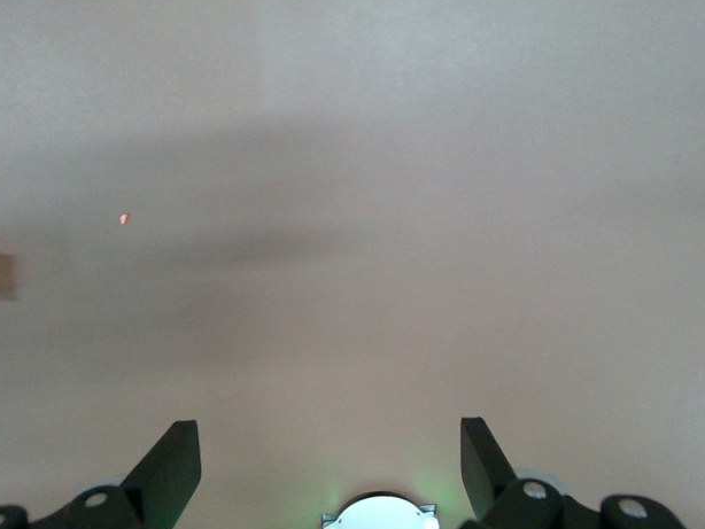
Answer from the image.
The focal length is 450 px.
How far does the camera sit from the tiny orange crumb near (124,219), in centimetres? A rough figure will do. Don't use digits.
Fifty-two centimetres
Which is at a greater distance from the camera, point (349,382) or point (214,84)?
Point (349,382)
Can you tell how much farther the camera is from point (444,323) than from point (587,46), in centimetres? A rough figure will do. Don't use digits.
Twelve centimetres
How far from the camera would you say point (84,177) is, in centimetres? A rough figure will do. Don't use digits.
Fifty centimetres
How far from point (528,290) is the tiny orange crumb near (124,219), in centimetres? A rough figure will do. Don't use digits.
Fifty centimetres
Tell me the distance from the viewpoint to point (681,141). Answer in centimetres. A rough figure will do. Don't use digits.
Fifty centimetres
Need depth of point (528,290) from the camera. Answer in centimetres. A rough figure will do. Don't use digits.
Fifty-seven centimetres
